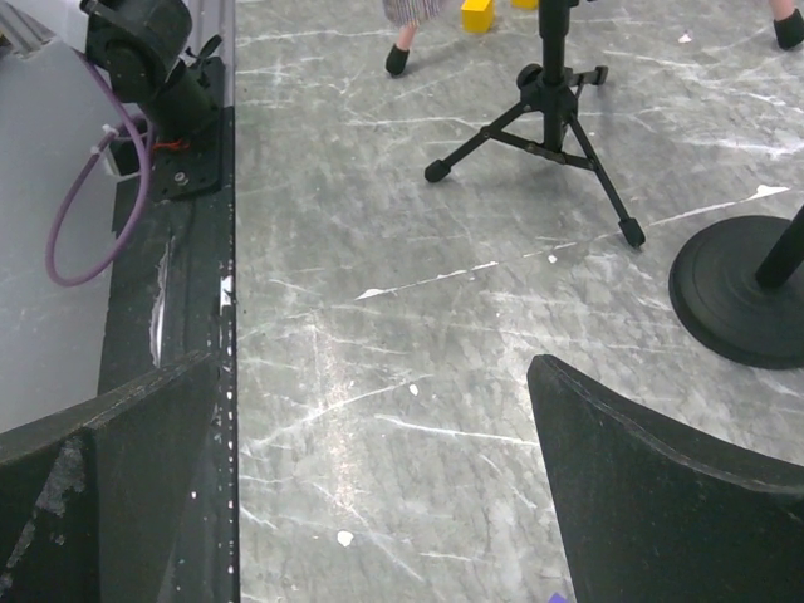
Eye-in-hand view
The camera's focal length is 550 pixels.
The lateral correction needed for the round-base stand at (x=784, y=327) is to the right.
The distance from the camera to the round-base stand is 0.333 m.
